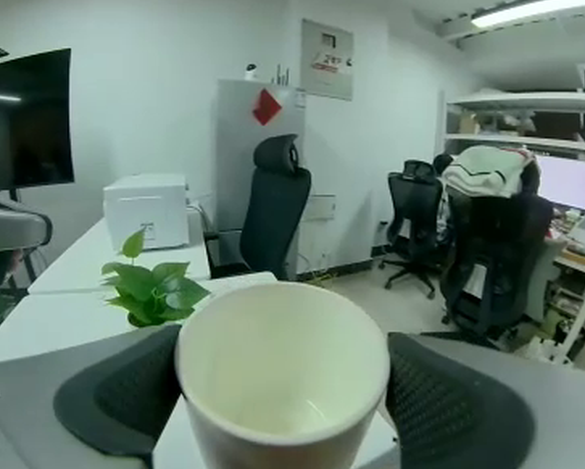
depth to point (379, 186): 85.8in
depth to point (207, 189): 68.3in
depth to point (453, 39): 88.8in
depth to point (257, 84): 45.4in
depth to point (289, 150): 36.6in
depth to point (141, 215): 31.2in
